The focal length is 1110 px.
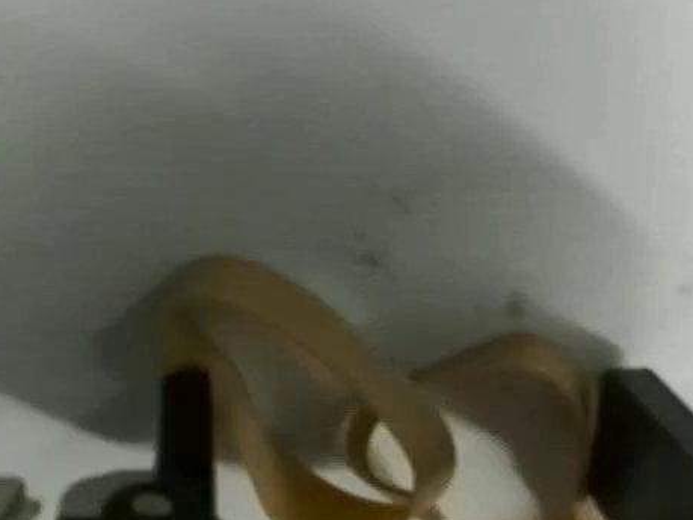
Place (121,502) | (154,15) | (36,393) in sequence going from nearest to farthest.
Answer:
(121,502) → (154,15) → (36,393)

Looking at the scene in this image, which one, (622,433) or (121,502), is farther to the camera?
(622,433)

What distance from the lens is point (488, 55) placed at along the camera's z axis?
0.506 ft

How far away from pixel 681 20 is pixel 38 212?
0.092 metres

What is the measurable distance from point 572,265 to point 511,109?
2.6 cm

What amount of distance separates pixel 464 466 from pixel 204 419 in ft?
0.169

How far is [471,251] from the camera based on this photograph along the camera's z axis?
0.544ft

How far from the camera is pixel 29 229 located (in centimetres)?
16.1

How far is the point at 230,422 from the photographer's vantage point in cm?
16.6

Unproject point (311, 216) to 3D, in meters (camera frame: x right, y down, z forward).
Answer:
(-0.005, -0.006, 0.162)

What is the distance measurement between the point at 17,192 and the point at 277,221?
0.038 meters

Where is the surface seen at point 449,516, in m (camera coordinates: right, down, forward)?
(0.017, 0.042, 0.184)

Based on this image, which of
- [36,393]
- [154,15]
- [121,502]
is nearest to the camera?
[121,502]

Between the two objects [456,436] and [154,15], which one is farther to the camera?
[456,436]

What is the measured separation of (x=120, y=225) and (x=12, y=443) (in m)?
0.043

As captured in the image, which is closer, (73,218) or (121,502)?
(121,502)

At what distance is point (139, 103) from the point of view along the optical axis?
0.505 feet

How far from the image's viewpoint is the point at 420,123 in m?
0.158

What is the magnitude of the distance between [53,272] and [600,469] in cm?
8.7

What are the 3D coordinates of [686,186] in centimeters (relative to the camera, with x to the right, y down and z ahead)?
(4.7, -1.0, 16.3)

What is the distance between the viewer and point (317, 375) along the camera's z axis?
16.9 centimetres

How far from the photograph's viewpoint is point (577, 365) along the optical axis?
17.4 centimetres

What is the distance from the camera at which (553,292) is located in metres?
0.169
